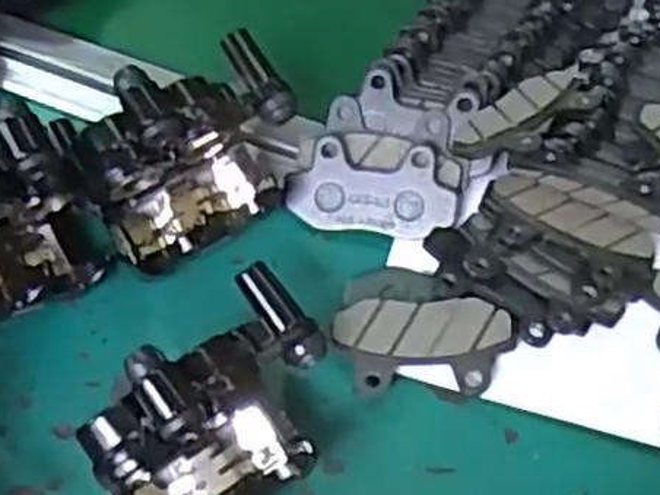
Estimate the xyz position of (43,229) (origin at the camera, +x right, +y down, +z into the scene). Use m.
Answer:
(-0.119, -0.007, 0.414)

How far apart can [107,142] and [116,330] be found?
0.08 meters

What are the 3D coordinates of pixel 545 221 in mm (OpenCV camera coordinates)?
(89, -11, 398)

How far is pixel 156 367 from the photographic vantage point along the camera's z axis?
31.6cm

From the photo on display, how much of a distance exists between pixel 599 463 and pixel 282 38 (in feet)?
0.86

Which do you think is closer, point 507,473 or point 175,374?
point 175,374

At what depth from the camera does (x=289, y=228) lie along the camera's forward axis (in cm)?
42.8

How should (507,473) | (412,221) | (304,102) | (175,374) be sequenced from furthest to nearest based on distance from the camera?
1. (304,102)
2. (412,221)
3. (507,473)
4. (175,374)

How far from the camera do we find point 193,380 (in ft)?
1.10

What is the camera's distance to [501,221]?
1.308ft

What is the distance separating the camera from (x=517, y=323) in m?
0.39

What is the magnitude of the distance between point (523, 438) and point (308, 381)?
8.8cm

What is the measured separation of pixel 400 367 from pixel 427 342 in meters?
0.01

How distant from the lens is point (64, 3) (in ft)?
1.64

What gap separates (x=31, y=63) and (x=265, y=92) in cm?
13.0

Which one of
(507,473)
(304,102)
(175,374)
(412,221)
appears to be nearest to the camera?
(175,374)

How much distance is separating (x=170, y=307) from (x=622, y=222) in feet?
0.64

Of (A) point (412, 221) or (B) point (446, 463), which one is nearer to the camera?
(B) point (446, 463)

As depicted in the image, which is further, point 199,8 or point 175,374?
point 199,8

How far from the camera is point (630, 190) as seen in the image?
391 mm

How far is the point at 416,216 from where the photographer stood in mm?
415

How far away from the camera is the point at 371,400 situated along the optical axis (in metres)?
0.39

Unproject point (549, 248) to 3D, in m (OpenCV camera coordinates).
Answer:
(0.090, 0.001, 0.395)
